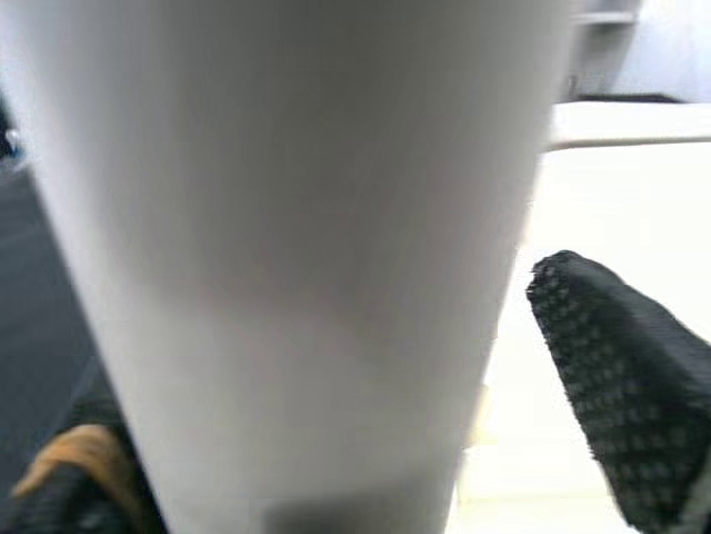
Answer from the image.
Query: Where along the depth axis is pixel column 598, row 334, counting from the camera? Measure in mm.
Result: It's about 71 mm away.
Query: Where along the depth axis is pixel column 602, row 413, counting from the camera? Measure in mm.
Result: It's about 70 mm away.
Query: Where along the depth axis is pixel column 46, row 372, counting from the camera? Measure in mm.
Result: It's about 203 mm away.
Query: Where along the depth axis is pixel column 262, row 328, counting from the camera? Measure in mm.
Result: It's about 49 mm away.
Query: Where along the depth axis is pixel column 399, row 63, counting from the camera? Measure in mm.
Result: It's about 42 mm away.
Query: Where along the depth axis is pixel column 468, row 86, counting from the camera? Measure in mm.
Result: It's about 43 mm away.
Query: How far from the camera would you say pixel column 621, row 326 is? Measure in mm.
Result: Its depth is about 67 mm.
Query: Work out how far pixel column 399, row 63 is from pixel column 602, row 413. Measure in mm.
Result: About 61 mm apart.
